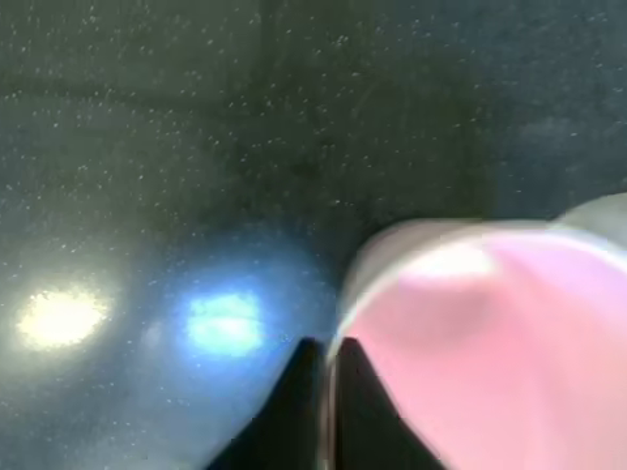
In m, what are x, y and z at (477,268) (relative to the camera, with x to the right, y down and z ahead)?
(0.061, 0.012, 0.160)

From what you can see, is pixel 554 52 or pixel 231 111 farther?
pixel 554 52

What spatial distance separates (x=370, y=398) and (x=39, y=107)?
0.418 feet

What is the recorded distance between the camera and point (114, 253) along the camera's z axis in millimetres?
142

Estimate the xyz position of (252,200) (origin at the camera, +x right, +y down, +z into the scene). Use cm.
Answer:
(-2.1, -1.2, 15.0)

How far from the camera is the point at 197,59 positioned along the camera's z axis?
0.14 m

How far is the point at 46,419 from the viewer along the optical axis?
0.15m

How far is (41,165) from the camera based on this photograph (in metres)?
0.13

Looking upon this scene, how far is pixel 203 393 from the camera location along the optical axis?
0.16 m

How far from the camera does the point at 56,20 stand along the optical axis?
124mm

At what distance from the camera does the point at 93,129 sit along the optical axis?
0.433 ft

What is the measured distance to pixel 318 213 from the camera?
0.16 meters

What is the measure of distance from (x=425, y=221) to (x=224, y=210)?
0.08 meters

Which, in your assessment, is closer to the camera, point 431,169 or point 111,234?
point 111,234

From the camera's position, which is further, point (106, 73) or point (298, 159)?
point (298, 159)

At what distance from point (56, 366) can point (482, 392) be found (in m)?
0.14

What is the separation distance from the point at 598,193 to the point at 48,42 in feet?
0.71

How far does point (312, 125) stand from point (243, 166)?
2.8cm

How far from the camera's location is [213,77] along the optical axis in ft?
0.45

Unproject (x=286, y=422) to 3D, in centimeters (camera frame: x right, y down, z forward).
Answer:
(-0.4, 2.9, 6.6)
